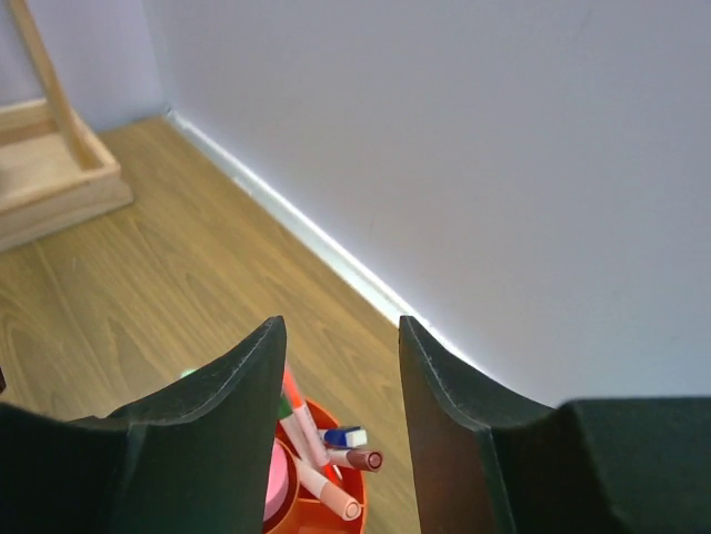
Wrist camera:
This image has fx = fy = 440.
> How big is the sideways gap from the hand to the orange tub located at [302, 514], and which way, in mm?
30 mm left.
> Need the left-right offset of the orange highlighter located at [319, 455] wrt the fingertips. Report lengths in mm.
20 mm left.
> How far does the hand need to go straight ahead to be even with the orange highlighter located at [319, 455], in mm?
12 mm.
